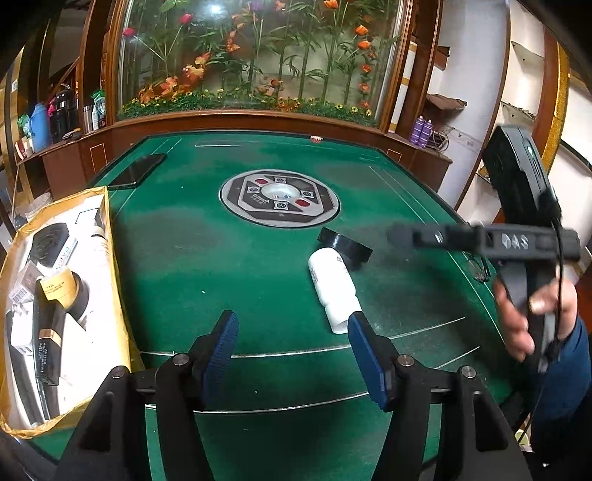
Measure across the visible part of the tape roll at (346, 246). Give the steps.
Actual span: about 5.8 cm
Edge pixels: (317, 238), (366, 262)
Span in the image = sqrt((366 - 317)^2 + (262 - 238)^2) = 55 px
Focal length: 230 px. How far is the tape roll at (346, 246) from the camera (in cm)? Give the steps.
Depth = focal length * actual span / span in the image = 230 * 5.8 / 55 = 24.3 cm
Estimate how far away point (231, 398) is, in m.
0.136
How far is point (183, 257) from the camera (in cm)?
22.7
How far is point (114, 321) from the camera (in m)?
0.115
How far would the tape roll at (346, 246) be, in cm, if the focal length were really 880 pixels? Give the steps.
Depth = focal length * actual span / span in the image = 880 * 5.8 / 55 = 92.8 cm
